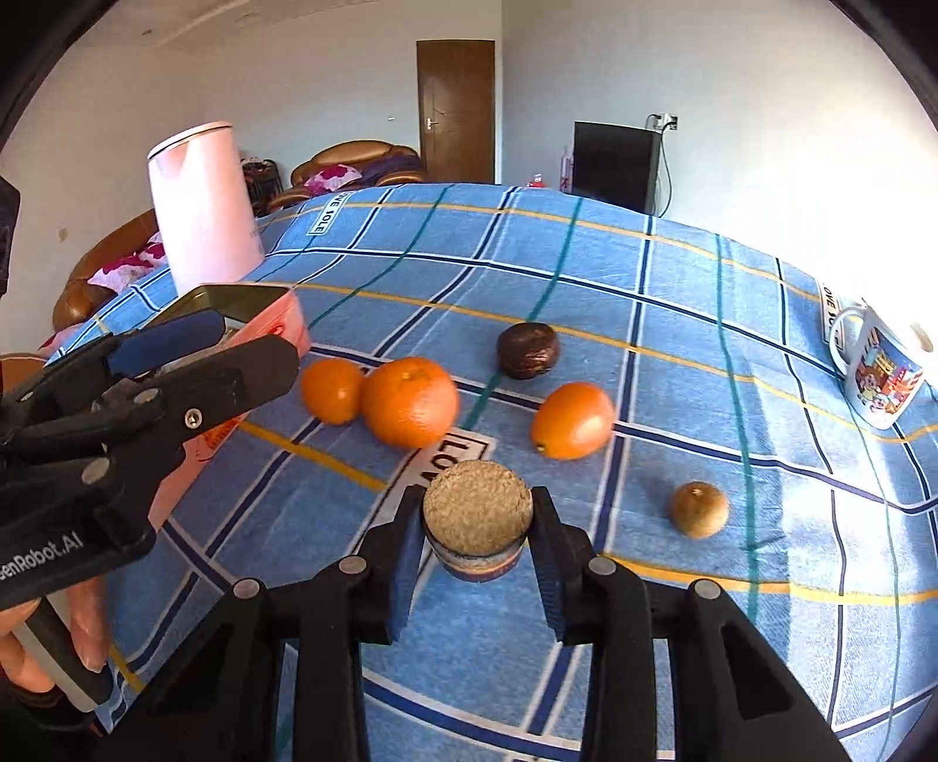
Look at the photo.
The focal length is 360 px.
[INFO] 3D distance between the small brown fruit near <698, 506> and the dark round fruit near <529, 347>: 123 millimetres
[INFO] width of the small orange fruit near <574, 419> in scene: 40 millimetres
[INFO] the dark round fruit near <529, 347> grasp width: 36 millimetres
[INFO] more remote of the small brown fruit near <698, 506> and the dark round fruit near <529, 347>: the dark round fruit
